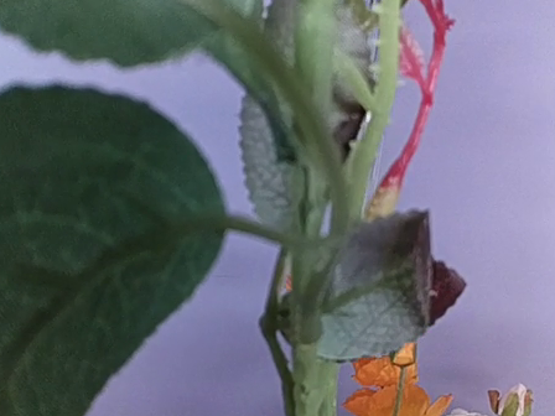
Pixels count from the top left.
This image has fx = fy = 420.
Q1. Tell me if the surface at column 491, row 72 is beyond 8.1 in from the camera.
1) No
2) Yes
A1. 2

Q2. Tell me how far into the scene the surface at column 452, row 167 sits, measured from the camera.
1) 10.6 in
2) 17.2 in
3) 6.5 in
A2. 2

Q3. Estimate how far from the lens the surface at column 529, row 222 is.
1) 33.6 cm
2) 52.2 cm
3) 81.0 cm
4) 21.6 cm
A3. 1

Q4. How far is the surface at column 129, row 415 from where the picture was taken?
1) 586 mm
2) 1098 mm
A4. 1

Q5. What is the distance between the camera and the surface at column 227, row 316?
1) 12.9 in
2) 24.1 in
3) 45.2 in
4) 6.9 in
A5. 2

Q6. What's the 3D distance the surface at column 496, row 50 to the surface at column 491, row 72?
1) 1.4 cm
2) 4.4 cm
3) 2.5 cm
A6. 3

